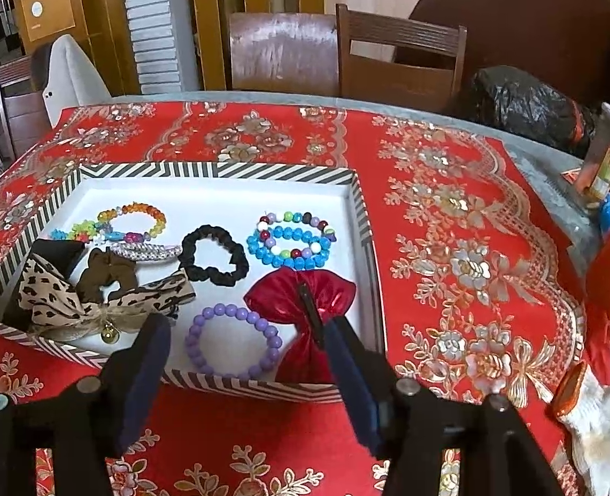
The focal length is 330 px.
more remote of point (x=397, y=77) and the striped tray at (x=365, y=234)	Point (x=397, y=77).
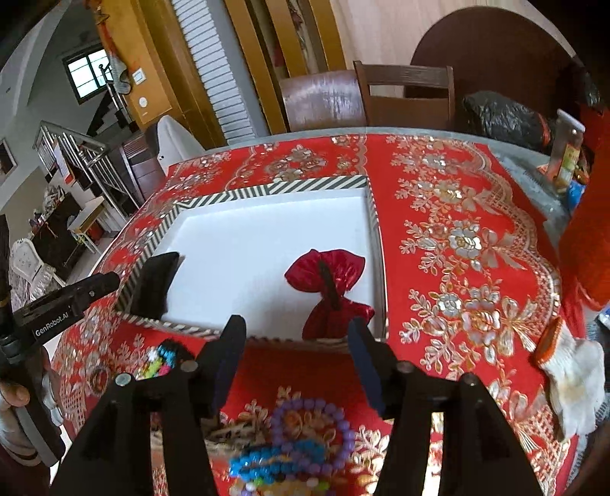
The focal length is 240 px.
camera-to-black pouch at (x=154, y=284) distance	0.265 m.
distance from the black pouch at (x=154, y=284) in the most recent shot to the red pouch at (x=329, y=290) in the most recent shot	0.222 m.
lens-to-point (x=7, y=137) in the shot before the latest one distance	0.777 m.
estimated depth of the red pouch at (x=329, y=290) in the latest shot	0.210 m.
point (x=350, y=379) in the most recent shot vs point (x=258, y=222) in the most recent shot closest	Point (x=350, y=379) in the most recent shot.
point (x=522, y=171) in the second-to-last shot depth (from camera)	0.453 m.
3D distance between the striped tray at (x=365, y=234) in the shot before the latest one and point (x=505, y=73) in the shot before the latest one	0.731 m.
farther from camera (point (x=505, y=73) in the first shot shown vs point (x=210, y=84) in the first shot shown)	Point (x=210, y=84) in the first shot shown.
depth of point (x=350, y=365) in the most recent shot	0.183 m.
